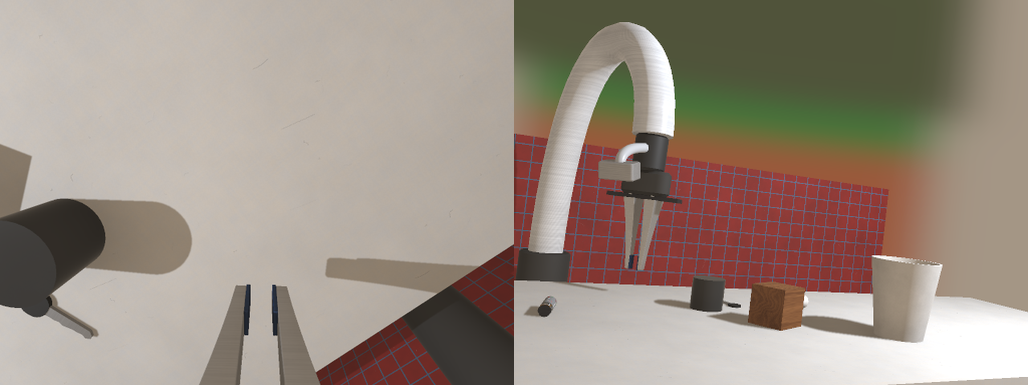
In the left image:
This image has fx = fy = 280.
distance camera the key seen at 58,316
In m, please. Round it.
0.18
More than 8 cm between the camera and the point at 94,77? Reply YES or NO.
YES
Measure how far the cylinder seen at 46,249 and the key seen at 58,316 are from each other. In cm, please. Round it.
8
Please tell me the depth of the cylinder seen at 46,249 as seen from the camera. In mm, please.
130
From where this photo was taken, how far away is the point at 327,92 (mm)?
152
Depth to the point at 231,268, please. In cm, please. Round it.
18
